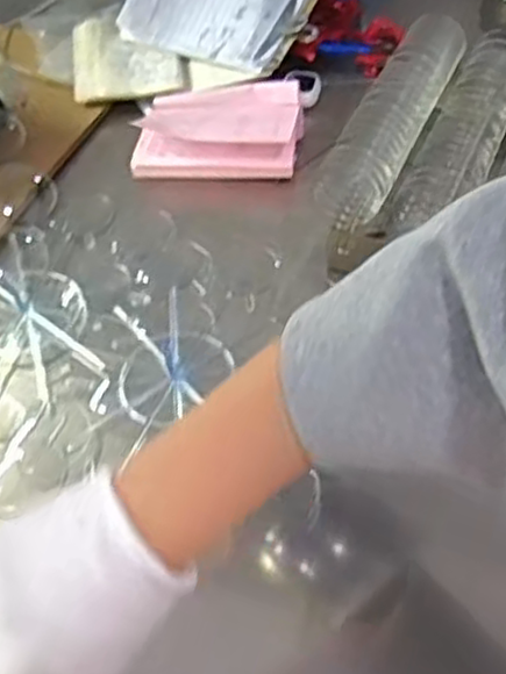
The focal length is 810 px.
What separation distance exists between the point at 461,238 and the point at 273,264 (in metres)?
0.465

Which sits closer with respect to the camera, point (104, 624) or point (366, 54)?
point (104, 624)

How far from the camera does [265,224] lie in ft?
2.688

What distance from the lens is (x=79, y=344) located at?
2.423 ft

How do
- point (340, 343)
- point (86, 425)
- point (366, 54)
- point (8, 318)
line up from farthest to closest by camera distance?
point (366, 54)
point (8, 318)
point (86, 425)
point (340, 343)

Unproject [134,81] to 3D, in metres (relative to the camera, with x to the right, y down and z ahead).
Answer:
(-0.142, -0.309, 0.958)

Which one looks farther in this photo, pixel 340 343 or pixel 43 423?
pixel 43 423

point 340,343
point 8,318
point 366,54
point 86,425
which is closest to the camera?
point 340,343

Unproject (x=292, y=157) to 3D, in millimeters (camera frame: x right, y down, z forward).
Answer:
(43, -195, 855)

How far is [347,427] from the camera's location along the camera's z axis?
1.221ft

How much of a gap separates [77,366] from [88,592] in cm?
36.1

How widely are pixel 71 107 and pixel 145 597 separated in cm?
70.1

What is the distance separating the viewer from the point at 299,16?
96.3cm

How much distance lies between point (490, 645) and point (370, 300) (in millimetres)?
476

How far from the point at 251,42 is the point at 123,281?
0.381 metres

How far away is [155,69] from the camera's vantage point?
97.7cm

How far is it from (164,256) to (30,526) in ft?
1.406

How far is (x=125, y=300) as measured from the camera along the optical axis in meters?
0.771

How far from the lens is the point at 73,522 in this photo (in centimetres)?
40.3

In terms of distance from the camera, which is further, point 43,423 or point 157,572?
point 43,423

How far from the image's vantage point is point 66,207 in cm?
85.6

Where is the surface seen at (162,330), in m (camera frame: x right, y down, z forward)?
(-0.079, -0.009, 0.743)

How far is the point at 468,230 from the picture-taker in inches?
13.60
